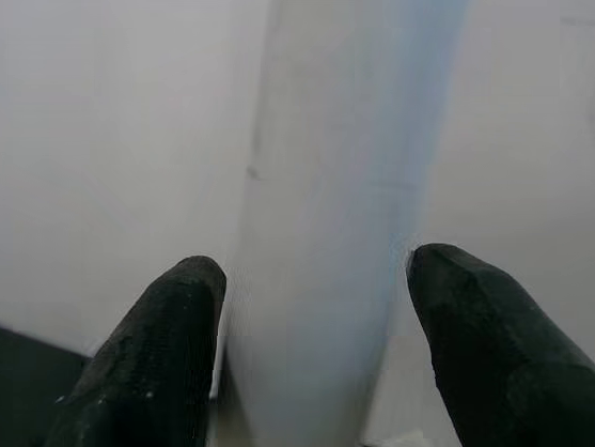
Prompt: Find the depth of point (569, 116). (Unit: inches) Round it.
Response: 11in

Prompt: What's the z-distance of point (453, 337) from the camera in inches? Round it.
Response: 3in

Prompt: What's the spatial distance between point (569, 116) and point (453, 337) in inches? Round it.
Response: 11in

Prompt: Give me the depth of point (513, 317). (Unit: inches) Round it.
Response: 3in

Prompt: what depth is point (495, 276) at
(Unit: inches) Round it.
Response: 3in

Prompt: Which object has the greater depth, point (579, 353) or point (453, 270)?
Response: point (453, 270)

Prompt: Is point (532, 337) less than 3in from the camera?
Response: yes

